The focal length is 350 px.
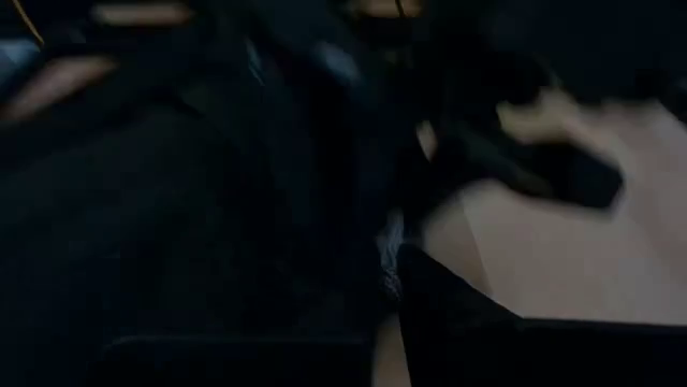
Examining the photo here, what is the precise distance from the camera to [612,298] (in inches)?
9.01

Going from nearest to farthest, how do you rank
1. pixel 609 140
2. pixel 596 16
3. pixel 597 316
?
pixel 596 16
pixel 597 316
pixel 609 140

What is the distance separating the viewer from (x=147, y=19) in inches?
21.07

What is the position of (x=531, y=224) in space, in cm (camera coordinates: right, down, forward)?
(14.7, 2.1, 27.3)

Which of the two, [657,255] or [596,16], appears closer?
[596,16]

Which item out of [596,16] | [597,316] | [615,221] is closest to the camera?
[596,16]

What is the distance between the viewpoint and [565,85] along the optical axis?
0.343 feet

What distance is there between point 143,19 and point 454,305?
650mm

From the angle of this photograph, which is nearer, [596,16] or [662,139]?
[596,16]

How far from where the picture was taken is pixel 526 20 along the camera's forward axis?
101 millimetres

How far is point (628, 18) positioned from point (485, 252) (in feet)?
0.605

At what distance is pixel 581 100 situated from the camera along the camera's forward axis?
0.105 meters

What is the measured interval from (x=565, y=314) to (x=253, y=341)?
9.77 inches

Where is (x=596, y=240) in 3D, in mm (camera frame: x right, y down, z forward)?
(190, 33, 261)

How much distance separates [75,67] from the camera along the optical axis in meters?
0.460

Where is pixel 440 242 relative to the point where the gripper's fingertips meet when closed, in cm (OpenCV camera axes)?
(6.1, 1.5, 15.2)

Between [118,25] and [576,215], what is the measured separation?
25.48 inches

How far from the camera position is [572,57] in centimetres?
10.1

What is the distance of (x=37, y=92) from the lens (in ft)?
1.365

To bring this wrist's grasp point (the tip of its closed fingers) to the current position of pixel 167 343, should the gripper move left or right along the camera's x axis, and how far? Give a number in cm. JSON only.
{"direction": "left", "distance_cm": 2.8}

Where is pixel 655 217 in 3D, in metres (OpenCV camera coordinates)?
(0.248, 0.017, 0.275)

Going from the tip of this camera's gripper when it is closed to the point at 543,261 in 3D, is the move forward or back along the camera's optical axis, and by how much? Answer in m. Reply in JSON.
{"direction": "forward", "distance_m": 0.139}

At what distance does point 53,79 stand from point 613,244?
63.0 cm

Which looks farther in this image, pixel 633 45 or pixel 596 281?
pixel 596 281

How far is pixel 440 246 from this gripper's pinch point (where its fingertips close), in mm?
163

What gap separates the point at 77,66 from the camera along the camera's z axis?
18.13 inches

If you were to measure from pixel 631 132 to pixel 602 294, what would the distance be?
8.34 inches
